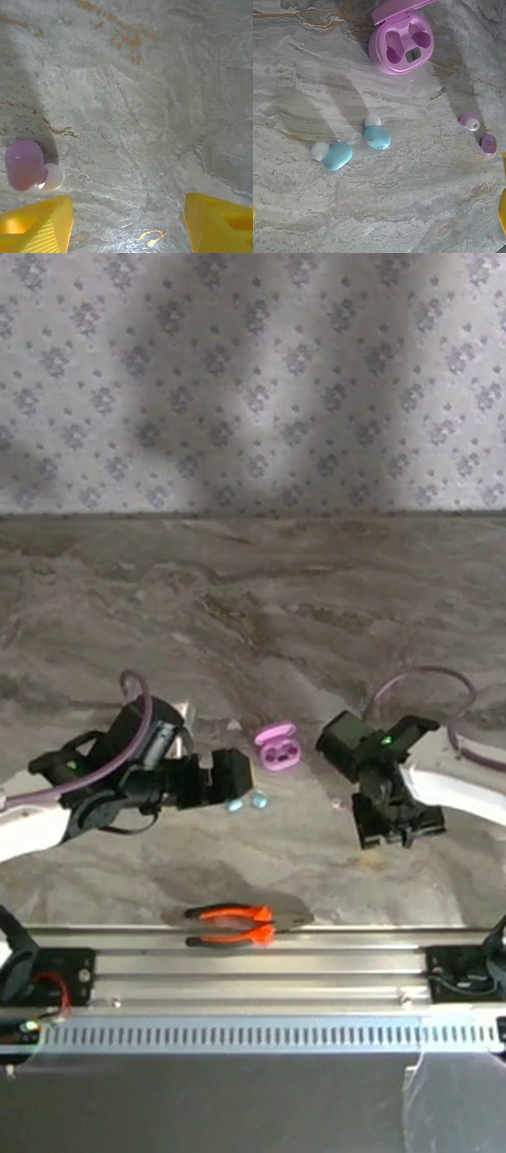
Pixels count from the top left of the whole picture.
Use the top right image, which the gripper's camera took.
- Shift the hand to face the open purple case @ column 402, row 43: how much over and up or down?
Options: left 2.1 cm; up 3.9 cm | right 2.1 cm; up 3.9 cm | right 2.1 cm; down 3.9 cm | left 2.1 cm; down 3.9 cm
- right 2.1 cm; up 3.9 cm
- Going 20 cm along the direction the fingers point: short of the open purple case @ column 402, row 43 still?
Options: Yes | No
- No
